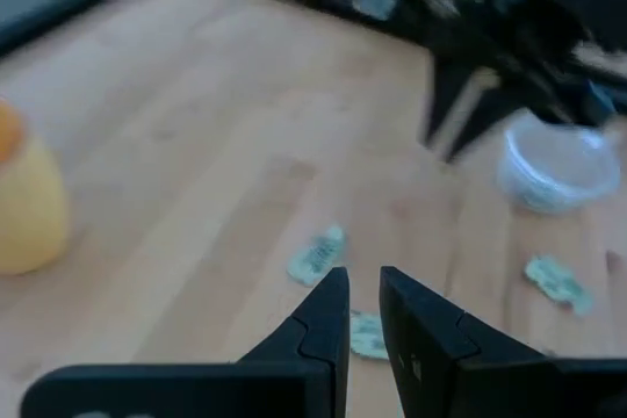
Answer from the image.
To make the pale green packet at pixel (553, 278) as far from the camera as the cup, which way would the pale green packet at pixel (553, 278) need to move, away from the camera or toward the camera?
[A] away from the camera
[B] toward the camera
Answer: [B]
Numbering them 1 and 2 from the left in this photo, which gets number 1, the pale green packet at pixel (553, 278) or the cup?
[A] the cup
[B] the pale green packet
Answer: [A]
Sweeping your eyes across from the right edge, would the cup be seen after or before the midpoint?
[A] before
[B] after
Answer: [B]
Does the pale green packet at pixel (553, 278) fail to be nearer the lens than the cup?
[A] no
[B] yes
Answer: [B]
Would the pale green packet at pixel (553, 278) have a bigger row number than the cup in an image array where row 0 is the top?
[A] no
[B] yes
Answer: [B]
